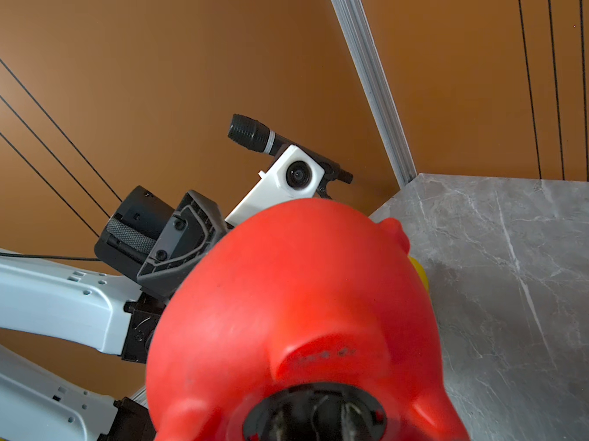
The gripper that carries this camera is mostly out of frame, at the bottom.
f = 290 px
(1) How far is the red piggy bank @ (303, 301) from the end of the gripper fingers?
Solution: approx. 4.3 centimetres
